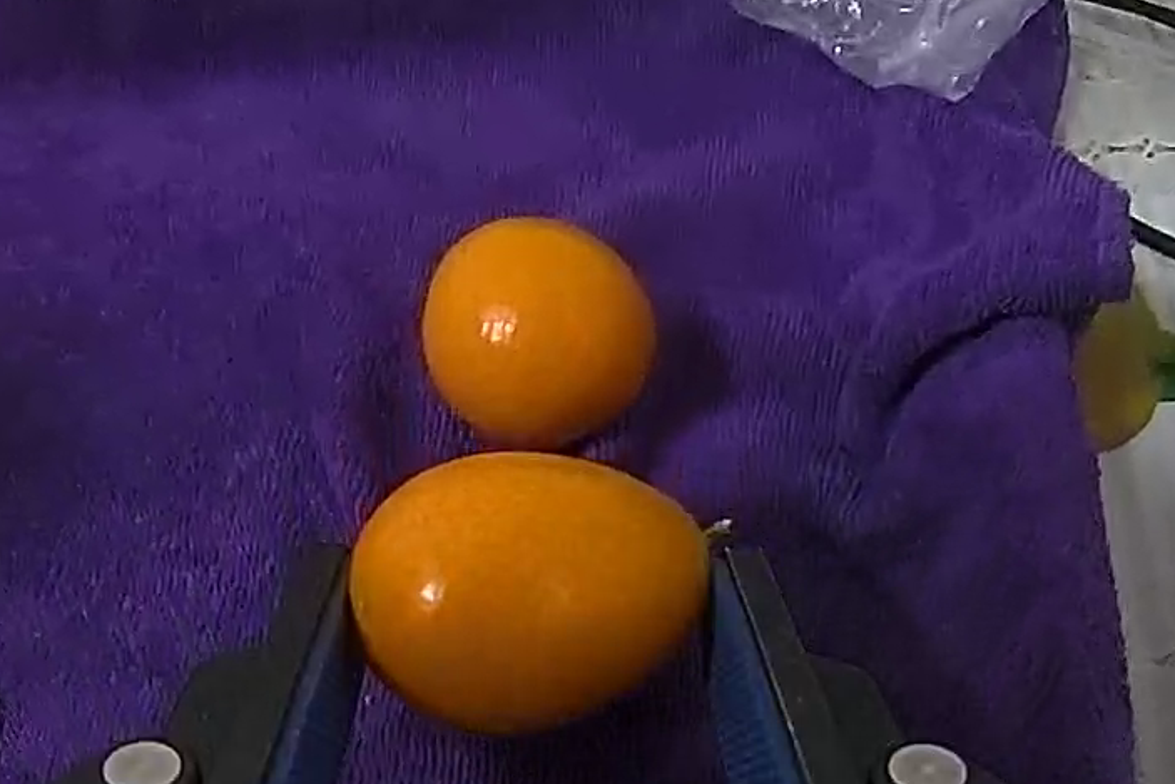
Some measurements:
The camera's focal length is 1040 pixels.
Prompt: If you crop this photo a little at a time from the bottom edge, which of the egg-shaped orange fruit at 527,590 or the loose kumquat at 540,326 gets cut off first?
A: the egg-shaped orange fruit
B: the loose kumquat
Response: A

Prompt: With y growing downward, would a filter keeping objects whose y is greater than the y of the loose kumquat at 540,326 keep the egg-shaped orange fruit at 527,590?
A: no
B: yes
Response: B

